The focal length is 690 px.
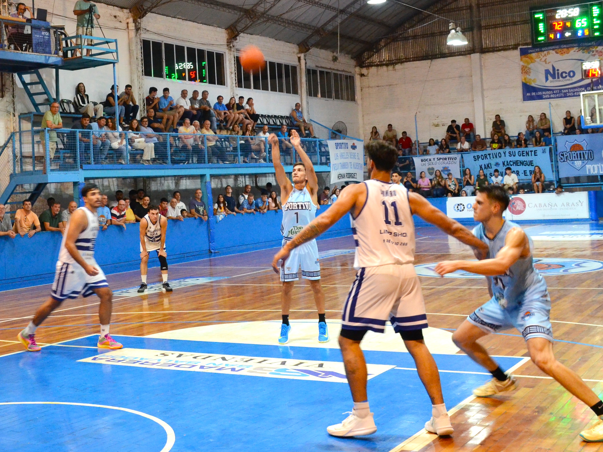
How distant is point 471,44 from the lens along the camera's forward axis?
32.7m

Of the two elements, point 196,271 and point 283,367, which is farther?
point 196,271

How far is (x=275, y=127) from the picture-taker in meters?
28.2

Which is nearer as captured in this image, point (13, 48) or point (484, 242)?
point (484, 242)

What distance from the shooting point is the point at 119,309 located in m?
11.2

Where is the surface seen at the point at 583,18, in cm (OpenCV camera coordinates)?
(953, -700, 2359)

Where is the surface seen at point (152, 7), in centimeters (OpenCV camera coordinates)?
(-504, -742, 2323)

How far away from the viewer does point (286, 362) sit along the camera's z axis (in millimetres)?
7006

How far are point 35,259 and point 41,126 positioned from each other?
4.04m

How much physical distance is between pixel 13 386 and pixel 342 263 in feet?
34.4

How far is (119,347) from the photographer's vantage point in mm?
8061

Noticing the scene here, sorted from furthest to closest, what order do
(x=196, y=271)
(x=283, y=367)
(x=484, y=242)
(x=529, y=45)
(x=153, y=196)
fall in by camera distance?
(x=529, y=45), (x=153, y=196), (x=196, y=271), (x=283, y=367), (x=484, y=242)

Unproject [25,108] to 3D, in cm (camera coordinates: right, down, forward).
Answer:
(-793, -338, 1952)

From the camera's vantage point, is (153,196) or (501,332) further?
(153,196)

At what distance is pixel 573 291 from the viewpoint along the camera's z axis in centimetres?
1066

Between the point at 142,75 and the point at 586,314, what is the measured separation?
18.2 m

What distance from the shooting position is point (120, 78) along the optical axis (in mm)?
22634

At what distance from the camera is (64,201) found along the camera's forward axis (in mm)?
20225

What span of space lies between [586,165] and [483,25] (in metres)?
9.89

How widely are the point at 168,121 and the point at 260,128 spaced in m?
6.36

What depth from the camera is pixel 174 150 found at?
2073cm

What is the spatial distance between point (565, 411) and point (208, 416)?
2694 millimetres

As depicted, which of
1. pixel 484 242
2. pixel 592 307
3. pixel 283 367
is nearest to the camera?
pixel 484 242
